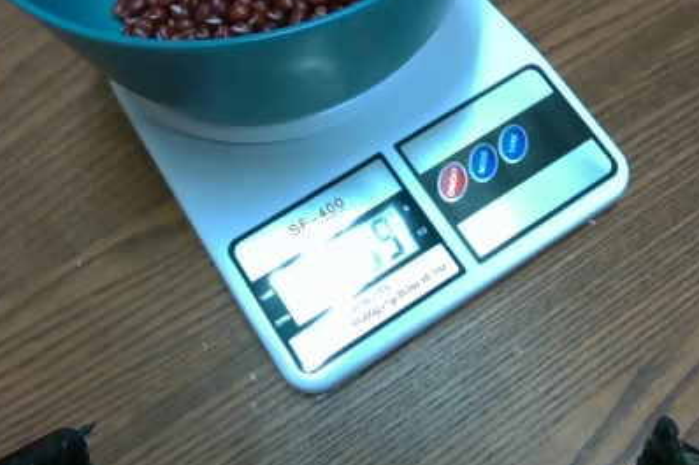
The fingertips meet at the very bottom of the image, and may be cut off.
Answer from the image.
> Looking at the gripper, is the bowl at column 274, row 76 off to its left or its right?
left
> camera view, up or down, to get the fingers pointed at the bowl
up
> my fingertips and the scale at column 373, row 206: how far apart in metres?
about 0.13 metres
